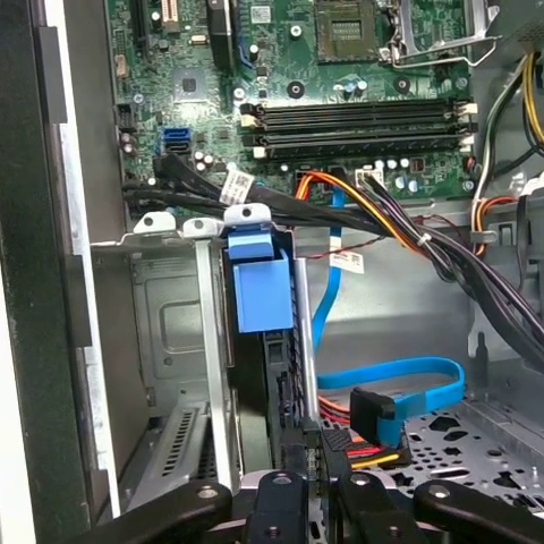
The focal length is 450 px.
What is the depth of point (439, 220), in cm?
32.8
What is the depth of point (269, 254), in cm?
16.7
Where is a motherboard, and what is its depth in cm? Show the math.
Position in the image: (272, 90)
Opposite edges: (117, 100), (469, 100)
Apparent size = 469 - 117 = 352 px
Physical size ≈ 24.1 cm
Depth = focal length * physical size / apparent size = 450 * 24.1 / 352 = 30.8 cm
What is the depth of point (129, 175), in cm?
29.1
